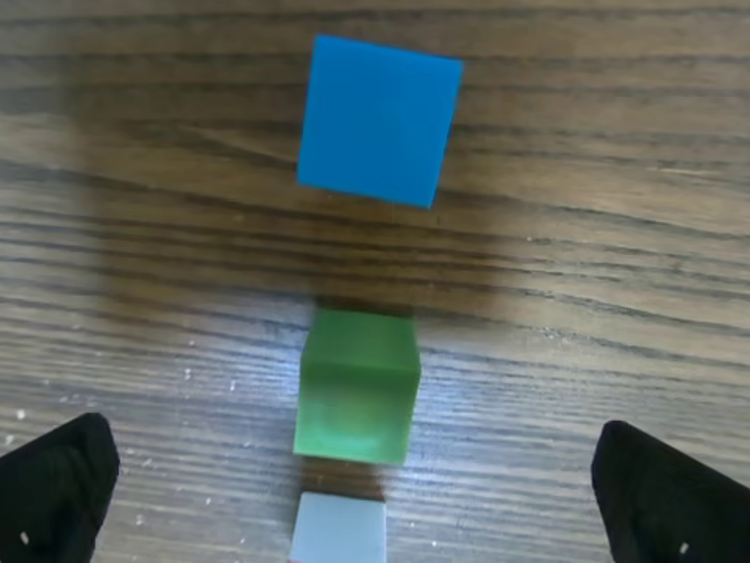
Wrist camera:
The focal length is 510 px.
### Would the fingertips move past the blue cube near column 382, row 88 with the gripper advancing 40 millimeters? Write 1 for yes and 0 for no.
1

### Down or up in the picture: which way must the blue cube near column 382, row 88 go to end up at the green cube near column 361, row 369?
down

